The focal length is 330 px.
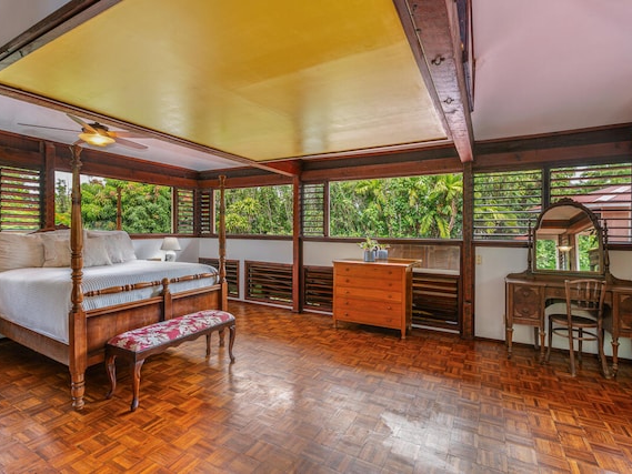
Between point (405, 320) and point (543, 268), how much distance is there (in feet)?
5.14

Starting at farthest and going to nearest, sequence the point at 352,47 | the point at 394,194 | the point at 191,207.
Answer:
1. the point at 191,207
2. the point at 394,194
3. the point at 352,47

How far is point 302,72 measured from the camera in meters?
1.70

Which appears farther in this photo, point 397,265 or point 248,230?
point 248,230

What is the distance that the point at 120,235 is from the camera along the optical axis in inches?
166

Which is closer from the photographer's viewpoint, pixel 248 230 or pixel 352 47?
pixel 352 47

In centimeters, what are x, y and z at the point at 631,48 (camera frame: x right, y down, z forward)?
(197, -118, 200)

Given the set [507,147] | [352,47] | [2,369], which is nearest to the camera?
[352,47]

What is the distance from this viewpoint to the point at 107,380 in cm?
280

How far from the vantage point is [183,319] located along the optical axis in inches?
115

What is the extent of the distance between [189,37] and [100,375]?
9.45 feet

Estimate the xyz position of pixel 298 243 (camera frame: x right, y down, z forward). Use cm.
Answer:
(-27, 11, 504)

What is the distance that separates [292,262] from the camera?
17.0 ft

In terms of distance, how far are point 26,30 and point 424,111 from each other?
7.02 ft

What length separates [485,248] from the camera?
379 centimetres

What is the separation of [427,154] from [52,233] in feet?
14.8

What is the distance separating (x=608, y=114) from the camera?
296cm

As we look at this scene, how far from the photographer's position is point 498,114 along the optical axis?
300cm

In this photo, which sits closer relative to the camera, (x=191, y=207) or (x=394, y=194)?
(x=394, y=194)

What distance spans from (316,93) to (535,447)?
2484mm

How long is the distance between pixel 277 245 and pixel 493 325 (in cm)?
326

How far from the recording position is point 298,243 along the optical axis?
16.5 feet

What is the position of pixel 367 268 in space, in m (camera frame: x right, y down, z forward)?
(0.63, 0.38, 3.98)
